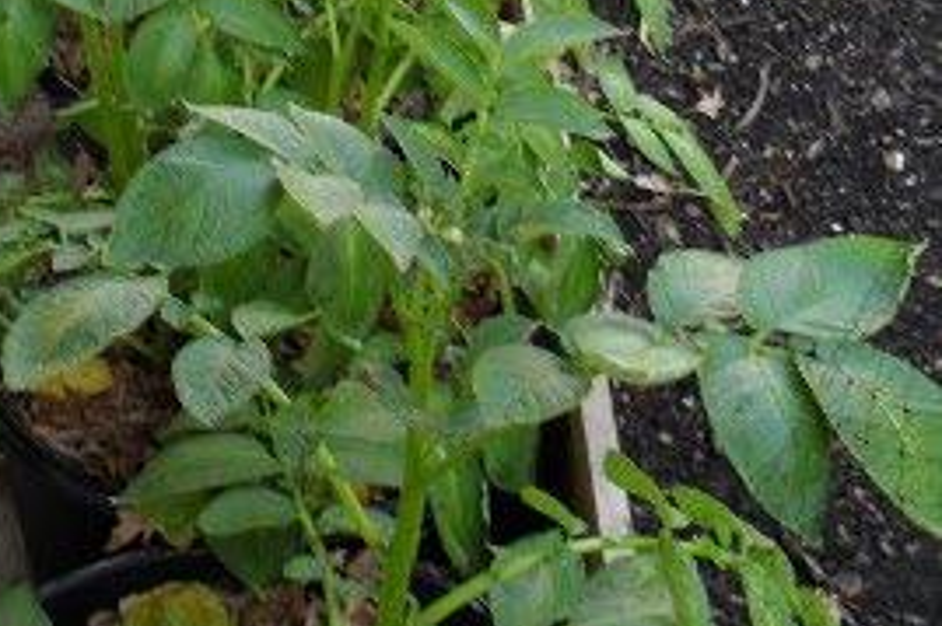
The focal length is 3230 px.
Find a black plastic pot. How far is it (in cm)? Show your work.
Pixel: (50, 498)
Edge pixels: (1, 393), (82, 564)
Apparent size = sqrt((82 - 1)**2 + (564 - 393)**2) = 189 px
Physical size ~ 11.4 cm
Depth = focal length * physical size / apparent size = 3230 * 11.4 / 189 = 194.8 cm
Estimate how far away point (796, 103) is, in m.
2.432
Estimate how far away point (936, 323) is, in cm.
220.5
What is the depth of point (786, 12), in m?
2.537
